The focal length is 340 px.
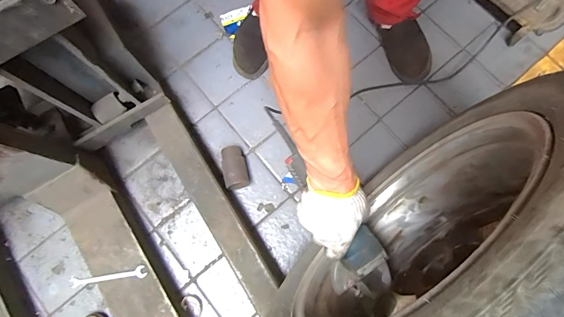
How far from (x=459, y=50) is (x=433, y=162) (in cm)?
45.3

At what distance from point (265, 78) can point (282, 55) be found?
61.0 centimetres

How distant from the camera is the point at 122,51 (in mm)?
715

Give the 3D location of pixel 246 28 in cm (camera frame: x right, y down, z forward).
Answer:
(-9.3, -34.1, 88.0)

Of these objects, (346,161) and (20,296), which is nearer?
(346,161)

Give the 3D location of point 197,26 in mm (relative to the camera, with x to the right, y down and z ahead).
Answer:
(-239, -375, 950)

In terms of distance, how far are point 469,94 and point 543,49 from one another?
10.14 inches

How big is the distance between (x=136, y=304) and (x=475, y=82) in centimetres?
98.5

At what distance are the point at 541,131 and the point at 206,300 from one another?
72.2 centimetres

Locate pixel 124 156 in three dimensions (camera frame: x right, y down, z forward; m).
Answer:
(-0.400, -0.006, 0.850)

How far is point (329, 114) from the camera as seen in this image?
1.220 ft

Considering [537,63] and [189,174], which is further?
[537,63]

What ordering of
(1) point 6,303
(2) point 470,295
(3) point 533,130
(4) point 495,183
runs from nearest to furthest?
(2) point 470,295 → (3) point 533,130 → (4) point 495,183 → (1) point 6,303

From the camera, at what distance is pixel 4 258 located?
0.776 metres

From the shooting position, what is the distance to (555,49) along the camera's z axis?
90.5cm

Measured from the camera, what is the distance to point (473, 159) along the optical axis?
58.2 centimetres

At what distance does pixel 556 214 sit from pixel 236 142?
0.720 m

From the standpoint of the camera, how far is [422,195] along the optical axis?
67.1 centimetres

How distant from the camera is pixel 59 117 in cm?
75.5

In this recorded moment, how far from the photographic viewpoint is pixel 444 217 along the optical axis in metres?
0.660

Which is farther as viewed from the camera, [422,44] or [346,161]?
[422,44]

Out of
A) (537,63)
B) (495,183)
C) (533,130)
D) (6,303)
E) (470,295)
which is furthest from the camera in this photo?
(537,63)

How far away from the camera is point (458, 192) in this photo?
0.632 meters
